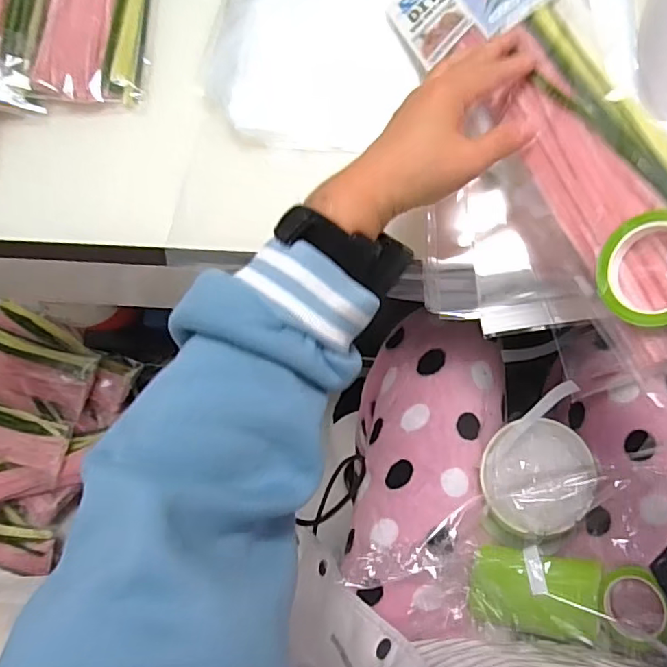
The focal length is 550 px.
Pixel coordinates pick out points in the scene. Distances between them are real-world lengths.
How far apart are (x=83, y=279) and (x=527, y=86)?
0.921 m

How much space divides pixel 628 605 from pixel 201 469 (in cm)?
36.2

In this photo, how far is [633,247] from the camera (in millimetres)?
277

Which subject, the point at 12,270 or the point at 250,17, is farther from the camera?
the point at 12,270

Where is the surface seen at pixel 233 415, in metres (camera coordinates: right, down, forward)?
(-0.045, 0.041, 0.283)

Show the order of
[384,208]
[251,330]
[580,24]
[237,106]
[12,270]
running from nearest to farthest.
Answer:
[251,330]
[384,208]
[580,24]
[237,106]
[12,270]

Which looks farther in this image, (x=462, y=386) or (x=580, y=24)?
(x=462, y=386)

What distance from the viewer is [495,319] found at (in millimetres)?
391

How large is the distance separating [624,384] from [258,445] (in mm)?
327

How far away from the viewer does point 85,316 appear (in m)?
0.902

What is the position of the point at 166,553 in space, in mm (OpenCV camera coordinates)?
(-65, 91, 240)

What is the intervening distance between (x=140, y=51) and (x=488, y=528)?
497mm

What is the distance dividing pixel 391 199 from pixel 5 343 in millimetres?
941

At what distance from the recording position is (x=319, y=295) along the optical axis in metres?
0.296

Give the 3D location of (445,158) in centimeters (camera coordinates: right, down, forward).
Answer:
(6.7, -9.9, 31.0)

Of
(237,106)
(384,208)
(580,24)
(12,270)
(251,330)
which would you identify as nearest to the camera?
(251,330)

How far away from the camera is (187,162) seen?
47.2cm

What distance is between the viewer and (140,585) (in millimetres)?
228

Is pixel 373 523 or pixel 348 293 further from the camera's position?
pixel 373 523

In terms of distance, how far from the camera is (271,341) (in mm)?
287

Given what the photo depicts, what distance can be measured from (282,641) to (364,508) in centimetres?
23.2

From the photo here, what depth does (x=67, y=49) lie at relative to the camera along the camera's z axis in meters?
0.499

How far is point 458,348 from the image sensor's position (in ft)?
1.639
